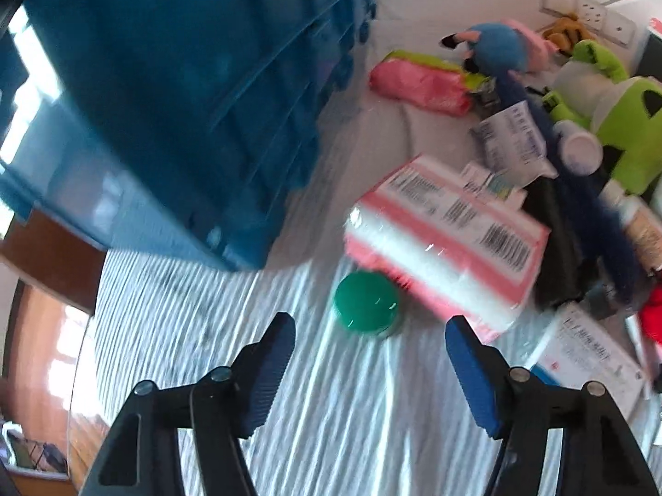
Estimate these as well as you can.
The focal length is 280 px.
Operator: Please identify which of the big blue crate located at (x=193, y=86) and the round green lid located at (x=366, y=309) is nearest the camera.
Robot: big blue crate
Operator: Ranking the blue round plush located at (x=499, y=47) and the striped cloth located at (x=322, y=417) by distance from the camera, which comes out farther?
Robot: blue round plush
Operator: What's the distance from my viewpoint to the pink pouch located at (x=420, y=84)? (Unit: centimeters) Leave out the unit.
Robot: 30.0
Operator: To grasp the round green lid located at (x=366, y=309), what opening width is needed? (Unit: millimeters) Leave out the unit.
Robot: 40
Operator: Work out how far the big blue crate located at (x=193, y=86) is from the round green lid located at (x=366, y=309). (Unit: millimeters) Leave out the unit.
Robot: 148
